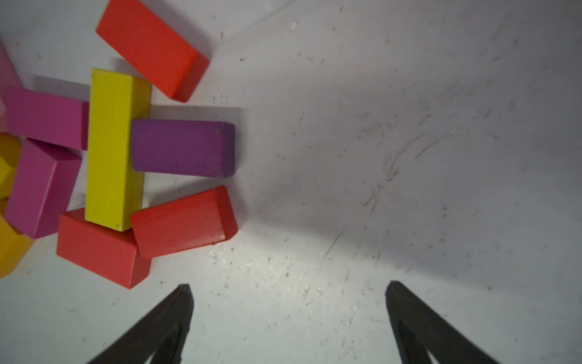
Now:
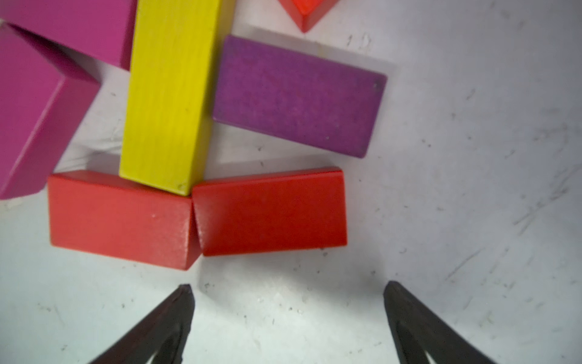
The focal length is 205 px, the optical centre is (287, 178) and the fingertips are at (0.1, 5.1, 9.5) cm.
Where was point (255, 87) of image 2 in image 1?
[152, 146]
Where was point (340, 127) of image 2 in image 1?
[203, 160]
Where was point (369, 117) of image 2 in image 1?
[220, 150]
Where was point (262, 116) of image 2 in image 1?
[159, 163]
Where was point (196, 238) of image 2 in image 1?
[138, 252]
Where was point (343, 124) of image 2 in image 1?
[205, 158]
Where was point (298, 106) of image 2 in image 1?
[177, 153]
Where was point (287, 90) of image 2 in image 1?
[169, 144]
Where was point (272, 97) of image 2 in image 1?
[162, 150]
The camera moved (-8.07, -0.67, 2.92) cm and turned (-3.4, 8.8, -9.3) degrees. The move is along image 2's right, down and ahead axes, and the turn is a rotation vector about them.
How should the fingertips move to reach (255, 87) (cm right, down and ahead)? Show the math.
In image 1: (152, 146)
Lens distortion: small
Corrected for the turn = (152, 146) rotated by (3.4, -8.8, 9.3) degrees = (108, 101)
Parallax in x = 108 - 255 = -147 px
Pixels from centre = 108 - 287 = -179 px
Depth = (focal length * move right - pixels from centre * move ahead) / parallax = (205 * (-8.07) - (-179) * 2.92) / (-147) = (-1654.35 - (-522.68)) / (-147) = -1131.67 / (-147) = 7.7 cm
Right of the camera ≈ -1.2 cm
Down from the camera ≈ -3.2 cm
From the fingertips = (right, down, depth) - fingertips = (-1.2, -3.2, 7.7) - (0.1, 5.1, 9.5) = (-1.3, -8.3, -1.8) cm
Would the fingertips close on that exact spot? no
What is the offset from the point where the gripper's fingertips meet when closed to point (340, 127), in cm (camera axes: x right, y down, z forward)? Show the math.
In image 1: (203, 160)
Lens distortion: small
Corrected for the turn = (203, 160) rotated by (3.4, -8.8, 9.3) degrees = (168, 128)
Parallax in x = 168 - 340 = -172 px
Pixels from centre = 168 - 287 = -119 px
Depth = (focal length * move right - pixels from centre * move ahead) / parallax = (205 * (-8.07) - (-119) * 2.92) / (-172) = (-1654.35 - (-347.48)) / (-172) = -1306.87 / (-172) = 7.6 cm
Right of the camera = (x - centre x) * depth / focal length = (340 - 287) * 7.6 / 205 = 2.0 cm
Down from the camera = (y - centre y) * depth / focal length = (127 - 178) * 7.6 / 205 = -1.9 cm
From the fingertips = (right, down, depth) - fingertips = (2.0, -1.9, 7.6) - (0.1, 5.1, 9.5) = (1.9, -7.0, -1.9) cm
Would the fingertips close on that exact spot? no
